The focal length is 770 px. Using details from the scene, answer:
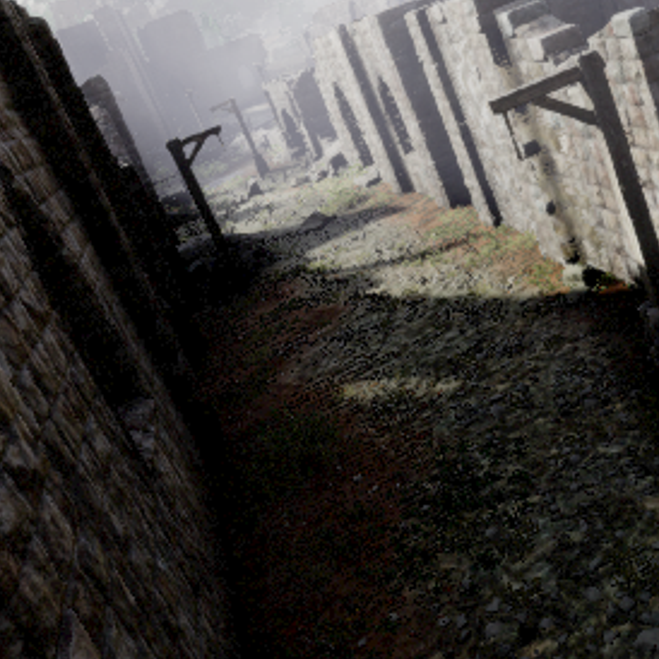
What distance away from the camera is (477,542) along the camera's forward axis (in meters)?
9.31

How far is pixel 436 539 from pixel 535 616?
187 cm

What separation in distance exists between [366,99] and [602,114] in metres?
19.1

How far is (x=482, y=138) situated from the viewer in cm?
1821

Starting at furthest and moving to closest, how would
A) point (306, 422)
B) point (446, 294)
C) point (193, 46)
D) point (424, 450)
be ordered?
1. point (193, 46)
2. point (446, 294)
3. point (306, 422)
4. point (424, 450)

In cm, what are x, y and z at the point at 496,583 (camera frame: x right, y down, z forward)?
(187, 268, 868)

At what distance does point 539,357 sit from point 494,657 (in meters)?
5.84

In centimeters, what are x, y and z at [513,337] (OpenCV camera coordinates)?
(335, 14, 1374)

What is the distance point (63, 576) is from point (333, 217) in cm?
2486

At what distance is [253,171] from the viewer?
4903 cm

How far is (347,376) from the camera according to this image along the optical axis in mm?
15171

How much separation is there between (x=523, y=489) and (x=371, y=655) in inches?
104

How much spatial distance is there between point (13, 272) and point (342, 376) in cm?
855

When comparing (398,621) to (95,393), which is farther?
(398,621)

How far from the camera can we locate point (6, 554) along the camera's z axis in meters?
4.06

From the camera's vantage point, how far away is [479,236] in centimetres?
1981

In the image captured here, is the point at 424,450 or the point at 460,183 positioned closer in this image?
the point at 424,450

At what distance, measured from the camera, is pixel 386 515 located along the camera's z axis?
1066 centimetres

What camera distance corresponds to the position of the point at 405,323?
1643 centimetres

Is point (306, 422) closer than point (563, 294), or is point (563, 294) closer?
point (306, 422)

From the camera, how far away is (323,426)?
43.0 feet

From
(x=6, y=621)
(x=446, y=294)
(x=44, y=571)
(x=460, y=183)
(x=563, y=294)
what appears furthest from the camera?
(x=460, y=183)

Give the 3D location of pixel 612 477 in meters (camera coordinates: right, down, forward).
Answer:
(3.46, 1.79, 9.28)
